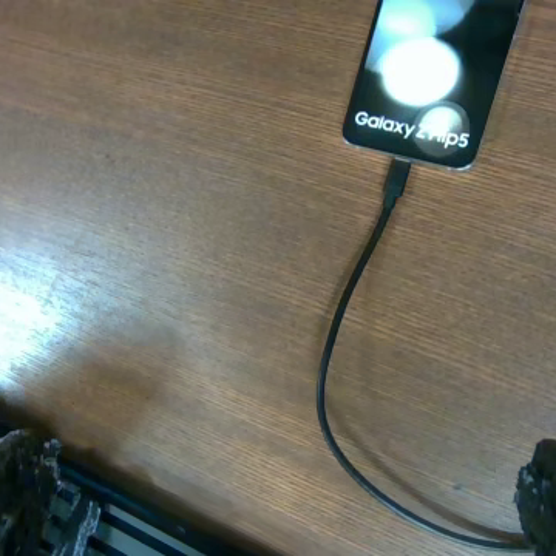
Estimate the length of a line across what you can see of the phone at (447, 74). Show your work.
True size ≈ 7.1 cm
Opposite edges: (364, 51), (496, 89)
Size in pixels = sqrt((496 - 364)^2 + (89 - 51)^2) = 137 px
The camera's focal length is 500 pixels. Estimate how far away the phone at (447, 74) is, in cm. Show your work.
Depth = focal length * true size / size in pixels = 500 * 7.1 / 137 = 25.9 cm
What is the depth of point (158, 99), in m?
0.310
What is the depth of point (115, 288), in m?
0.324
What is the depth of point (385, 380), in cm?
27.4
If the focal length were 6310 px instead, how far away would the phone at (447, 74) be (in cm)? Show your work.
Depth = focal length * true size / size in pixels = 6310 * 7.1 / 137 = 327.0 cm
